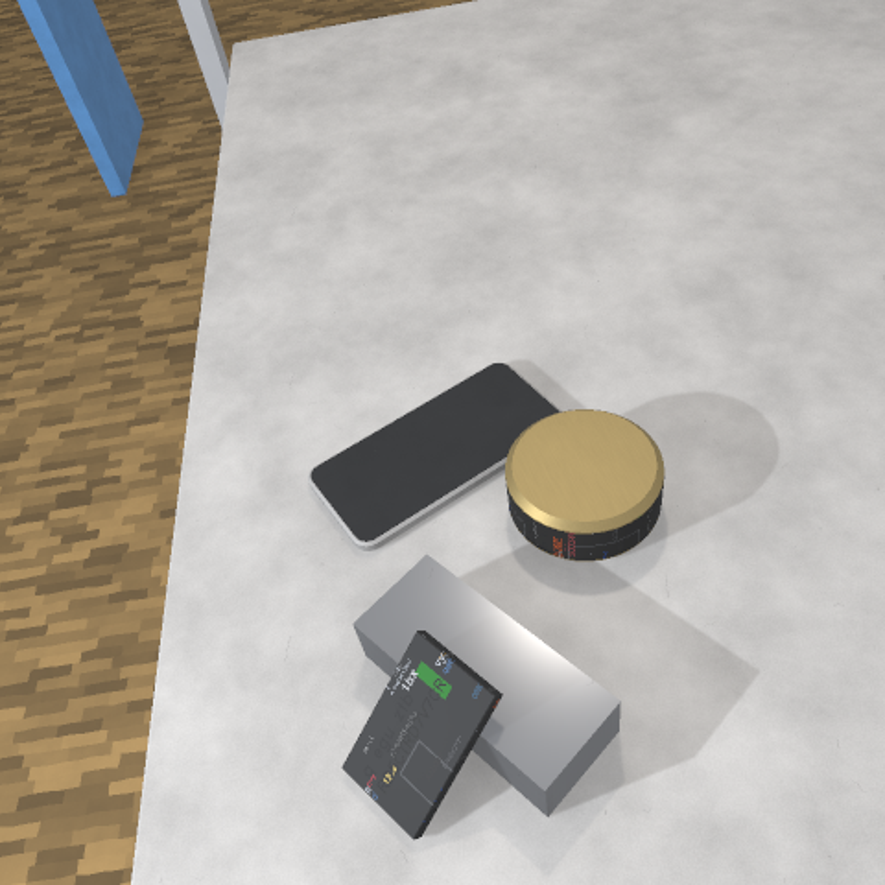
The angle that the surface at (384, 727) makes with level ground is 38 deg.
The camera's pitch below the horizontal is 49 deg.
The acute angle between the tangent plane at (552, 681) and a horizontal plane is 0 deg.
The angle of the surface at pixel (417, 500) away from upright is 89 deg.
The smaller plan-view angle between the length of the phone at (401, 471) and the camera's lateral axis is 34 deg.
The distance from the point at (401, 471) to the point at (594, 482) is 4.7 in.
